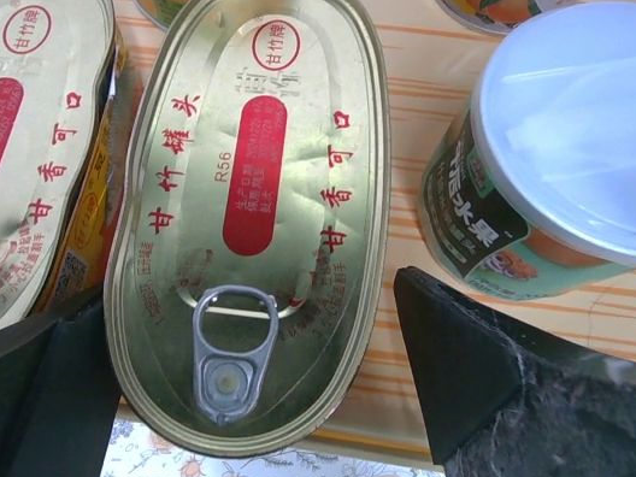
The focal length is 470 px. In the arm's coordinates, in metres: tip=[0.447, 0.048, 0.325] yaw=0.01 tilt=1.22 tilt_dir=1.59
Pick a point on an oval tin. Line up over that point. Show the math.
Oval tin: pixel (258, 181)
Where the gripper would land: (269, 275)
Error right in the picture ≈ -0.001 m
Error up in the picture ≈ 0.013 m
Picture right, in the arm's axes = (cos(yaw), sin(yaw)) = (cos(0.01), sin(0.01)) = (1.000, 0.010)
Picture up, in the arm's axes = (-sin(yaw), cos(yaw)) = (-0.010, 1.000)
Move = error right × picture right + error up × picture up = -0.001 × (1.000, 0.010) + 0.013 × (-0.010, 1.000) = (-0.001, 0.013) m
Target = tip + move = (0.447, 0.048) + (-0.001, 0.013) = (0.446, 0.061) m
Distance to move = √((-0.001)² + 0.013²) = 0.013 m
Lined up before moving (within 0.02 m)? 0.013 < 0.02, so yes
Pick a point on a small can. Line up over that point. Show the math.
Small can: pixel (534, 205)
Where the gripper would land: (269, 275)
Error right in the picture ≈ 0.061 m
Error up in the picture ≈ 0.004 m
Picture right, in the arm's axes = (cos(yaw), sin(yaw)) = (cos(0.01), sin(0.01)) = (1.000, 0.010)
Picture up, in the arm's axes = (-sin(yaw), cos(yaw)) = (-0.010, 1.000)
Move = error right × picture right + error up × picture up = 0.061 × (1.000, 0.010) + 0.004 × (-0.010, 1.000) = (0.061, 0.005) m
Target = tip + move = (0.447, 0.048) + (0.061, 0.005) = (0.508, 0.053) m
Distance to move = √(0.061² + 0.005²) = 0.061 m
Lined up before moving (within 0.02 m)? 0.061 ≥ 0.02, so no
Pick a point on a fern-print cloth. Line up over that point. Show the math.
Fern-print cloth: pixel (145, 469)
Where the gripper would land: (269, 275)
Error right in the picture ≈ -0.125 m
Error up in the picture ≈ -0.104 m
Picture right, in the arm's axes = (cos(yaw), sin(yaw)) = (cos(0.01), sin(0.01)) = (1.000, 0.010)
Picture up, in the arm's axes = (-sin(yaw), cos(yaw)) = (-0.010, 1.000)
Move = error right × picture right + error up × picture up = -0.125 × (1.000, 0.010) + (-0.104) × (-0.010, 1.000) = (-0.124, -0.105) m
Target = tip + move = (0.447, 0.048) + (-0.124, -0.105) = (0.323, -0.057) m
Distance to move = √((-0.124)² + (-0.105)²) = 0.162 m
Lined up before moving (within 0.02 m)? 0.162 ≥ 0.02, so no
